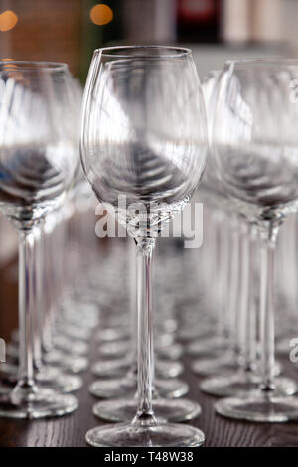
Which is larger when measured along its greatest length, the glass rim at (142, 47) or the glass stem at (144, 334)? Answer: The glass stem
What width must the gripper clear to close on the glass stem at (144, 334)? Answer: 0.8 cm
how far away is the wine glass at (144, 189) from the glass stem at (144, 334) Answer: 8.9 cm
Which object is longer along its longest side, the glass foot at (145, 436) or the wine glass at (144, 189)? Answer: The wine glass
